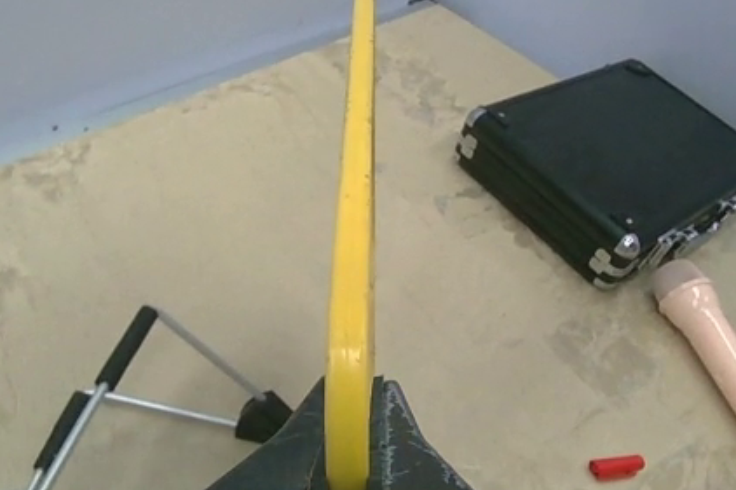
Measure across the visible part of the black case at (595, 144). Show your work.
Real size ≈ 21.8 cm
Endpoints: (536, 91), (701, 239)
Size in the image = √((701 − 536)² + (239 − 91)²) = 222 px
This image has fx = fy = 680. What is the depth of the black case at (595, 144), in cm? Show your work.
Distance = focal length × real size ÷ size in the image = 680 × 21.8 ÷ 222 = 66.8 cm
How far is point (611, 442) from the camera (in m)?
0.502
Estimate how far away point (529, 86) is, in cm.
82.8
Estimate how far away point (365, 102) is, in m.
0.142
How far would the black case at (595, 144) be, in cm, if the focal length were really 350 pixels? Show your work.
Distance = focal length × real size ÷ size in the image = 350 × 21.8 ÷ 222 = 34.4 cm
